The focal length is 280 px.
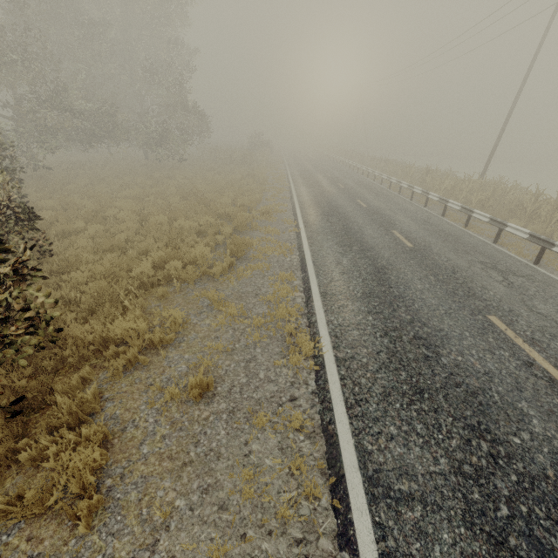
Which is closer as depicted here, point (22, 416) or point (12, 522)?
point (12, 522)

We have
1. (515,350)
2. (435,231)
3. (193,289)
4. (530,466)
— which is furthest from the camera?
(435,231)

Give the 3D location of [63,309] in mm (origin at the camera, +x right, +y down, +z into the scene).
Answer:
(-4438, 637, 5738)

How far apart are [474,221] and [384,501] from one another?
15.4 meters

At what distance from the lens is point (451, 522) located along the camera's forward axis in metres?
2.74

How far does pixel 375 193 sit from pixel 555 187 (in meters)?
31.9

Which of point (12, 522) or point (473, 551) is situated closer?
point (473, 551)

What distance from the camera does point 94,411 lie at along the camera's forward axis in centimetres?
389

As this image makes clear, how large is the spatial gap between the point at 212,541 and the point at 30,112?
21569 mm

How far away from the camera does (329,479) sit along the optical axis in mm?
3186

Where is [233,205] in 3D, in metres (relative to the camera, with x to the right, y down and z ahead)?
(-2.45, -3.95, 14.96)

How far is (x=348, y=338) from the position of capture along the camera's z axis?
5207 mm

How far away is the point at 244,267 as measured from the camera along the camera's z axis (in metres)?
8.14

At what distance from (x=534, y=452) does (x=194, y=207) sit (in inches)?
493

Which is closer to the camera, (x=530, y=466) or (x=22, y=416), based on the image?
(x=530, y=466)

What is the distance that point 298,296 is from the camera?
6.79 meters

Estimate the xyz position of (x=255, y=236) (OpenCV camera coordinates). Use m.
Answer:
(-0.87, -1.60, 10.55)

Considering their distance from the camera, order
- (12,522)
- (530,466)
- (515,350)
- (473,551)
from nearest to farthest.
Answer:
(473,551) → (12,522) → (530,466) → (515,350)

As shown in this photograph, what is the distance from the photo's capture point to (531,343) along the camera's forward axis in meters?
5.20

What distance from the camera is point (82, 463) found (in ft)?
9.31

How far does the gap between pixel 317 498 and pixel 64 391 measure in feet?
12.4
